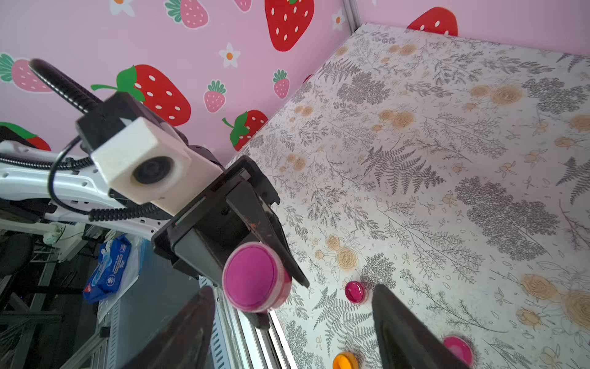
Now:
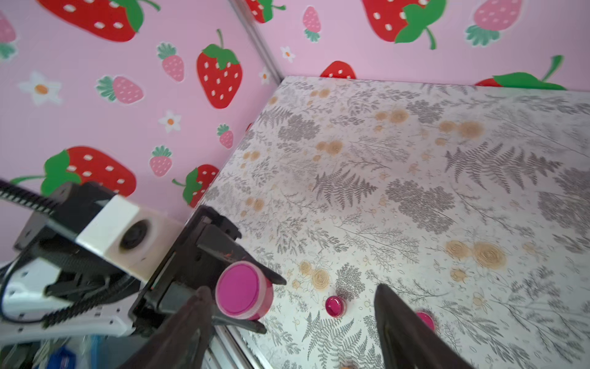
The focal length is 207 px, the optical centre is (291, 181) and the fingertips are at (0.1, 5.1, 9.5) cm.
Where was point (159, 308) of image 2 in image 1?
[174, 249]
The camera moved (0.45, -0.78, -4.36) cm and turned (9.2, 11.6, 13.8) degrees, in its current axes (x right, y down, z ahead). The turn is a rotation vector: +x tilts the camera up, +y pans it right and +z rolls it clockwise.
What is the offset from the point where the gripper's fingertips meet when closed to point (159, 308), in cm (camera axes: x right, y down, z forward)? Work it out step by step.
Same point in image 1: (174, 249)
Lens distortion: small
Without the rotation = (174, 249) rotated by (-9.2, -11.6, -13.8) degrees = (127, 341)
Disparity in y = 341 - 308 = 33 px
Pixels from centre = 341 - 181 = 160 px
Depth = (focal length · move down - pixels from centre · move ahead) / disparity = (207 · (-0.78) - 160 · (-4.36)) / 33 = (-161.46 - (-697.6)) / 33 = 536.14 / 33 = 16.2 cm
Right of the camera ≈ -10.3 cm
Down from the camera ≈ 9.3 cm
Offset = (right, down, depth) - fingertips = (-10.3, 9.3, 16.2) - (0.1, 5.1, 9.5) = (-10.4, 4.2, 6.7) cm
Between the fingers? no
